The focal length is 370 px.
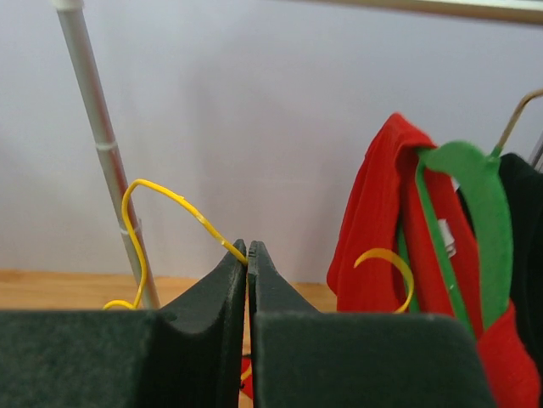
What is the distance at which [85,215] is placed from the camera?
633 mm

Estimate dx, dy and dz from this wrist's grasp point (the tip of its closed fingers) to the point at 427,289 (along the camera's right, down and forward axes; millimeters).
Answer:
(107, 35, 83)

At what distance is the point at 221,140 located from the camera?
54.3 cm

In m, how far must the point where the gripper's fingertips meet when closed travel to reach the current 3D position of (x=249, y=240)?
0.512

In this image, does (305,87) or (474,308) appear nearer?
(474,308)

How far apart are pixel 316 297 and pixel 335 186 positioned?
0.231 meters

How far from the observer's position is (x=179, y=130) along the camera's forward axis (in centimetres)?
53.4

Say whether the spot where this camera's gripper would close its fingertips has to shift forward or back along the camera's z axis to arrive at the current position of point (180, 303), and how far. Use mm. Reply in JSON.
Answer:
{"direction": "back", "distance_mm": 66}

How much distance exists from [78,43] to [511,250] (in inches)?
13.90

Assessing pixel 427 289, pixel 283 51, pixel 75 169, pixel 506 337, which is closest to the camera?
pixel 506 337

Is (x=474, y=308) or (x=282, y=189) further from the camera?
(x=282, y=189)

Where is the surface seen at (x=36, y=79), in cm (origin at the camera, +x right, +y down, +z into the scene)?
(-32.4, -17.2, 49.2)

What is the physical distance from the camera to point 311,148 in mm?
547

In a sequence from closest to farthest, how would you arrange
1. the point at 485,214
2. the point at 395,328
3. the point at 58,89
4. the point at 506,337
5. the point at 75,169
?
the point at 395,328
the point at 506,337
the point at 485,214
the point at 58,89
the point at 75,169

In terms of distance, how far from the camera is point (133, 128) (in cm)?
53.4

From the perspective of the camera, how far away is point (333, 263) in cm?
55.3

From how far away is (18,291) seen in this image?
67.4 cm

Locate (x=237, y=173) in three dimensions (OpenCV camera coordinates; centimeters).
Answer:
(-5.3, -4.8, 57.6)

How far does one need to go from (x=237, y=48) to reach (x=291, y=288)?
1.430ft

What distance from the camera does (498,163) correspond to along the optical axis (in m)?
0.172

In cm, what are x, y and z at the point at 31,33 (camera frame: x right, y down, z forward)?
(-30.8, -21.9, 45.7)

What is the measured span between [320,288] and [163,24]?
1.704ft

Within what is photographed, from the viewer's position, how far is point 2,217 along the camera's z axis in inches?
25.11

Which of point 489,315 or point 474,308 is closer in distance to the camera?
point 489,315

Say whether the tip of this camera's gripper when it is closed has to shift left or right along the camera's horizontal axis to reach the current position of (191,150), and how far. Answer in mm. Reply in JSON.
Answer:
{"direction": "left", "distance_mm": 114}

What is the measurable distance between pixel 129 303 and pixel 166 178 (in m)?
0.246

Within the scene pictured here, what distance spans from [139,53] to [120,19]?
0.044m
